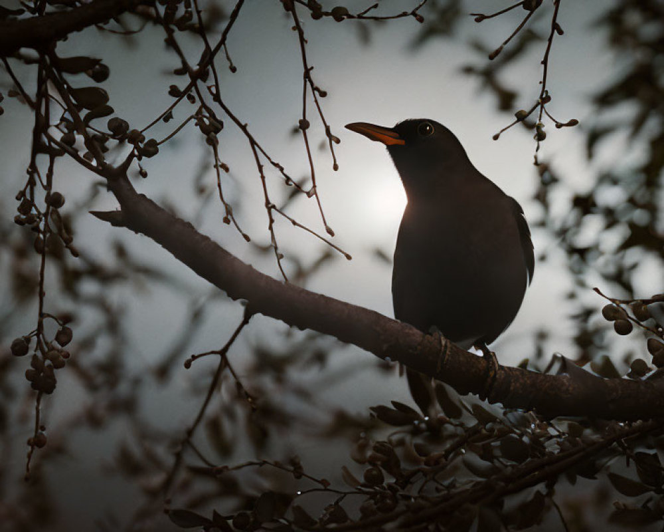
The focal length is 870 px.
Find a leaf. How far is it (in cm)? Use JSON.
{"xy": [393, 415], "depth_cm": 35.5}
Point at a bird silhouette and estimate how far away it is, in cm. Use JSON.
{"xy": [453, 239], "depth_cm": 43.9}
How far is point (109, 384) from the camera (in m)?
0.400
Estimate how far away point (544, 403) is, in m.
0.377
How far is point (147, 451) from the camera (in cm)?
37.2
